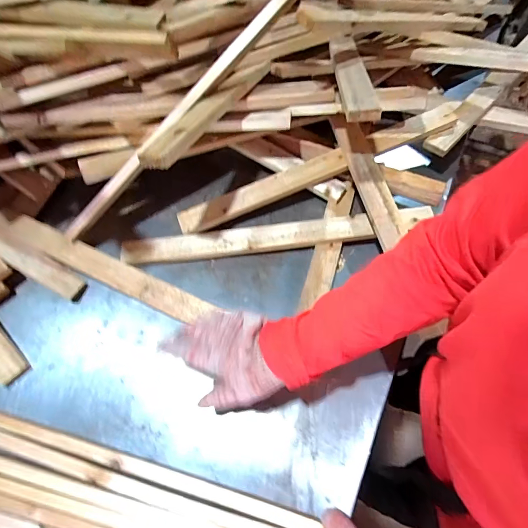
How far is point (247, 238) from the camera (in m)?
0.55
